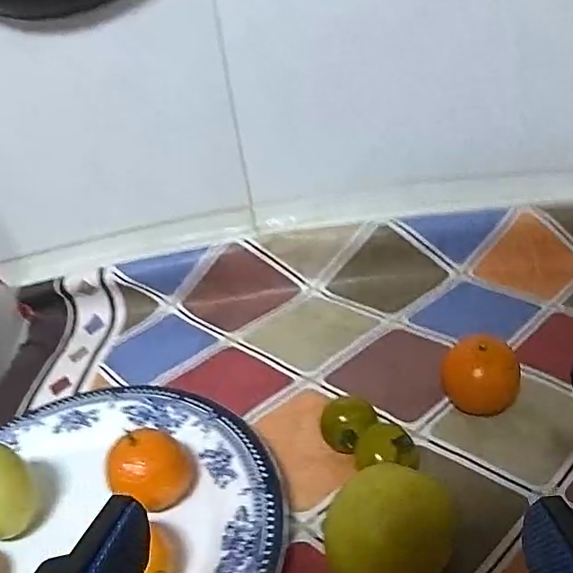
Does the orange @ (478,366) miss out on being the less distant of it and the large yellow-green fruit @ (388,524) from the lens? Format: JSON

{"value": "yes"}

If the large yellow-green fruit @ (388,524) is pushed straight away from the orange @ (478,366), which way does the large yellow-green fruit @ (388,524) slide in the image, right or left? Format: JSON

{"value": "left"}

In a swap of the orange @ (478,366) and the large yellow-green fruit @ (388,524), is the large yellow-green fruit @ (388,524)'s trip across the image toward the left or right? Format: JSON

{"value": "right"}

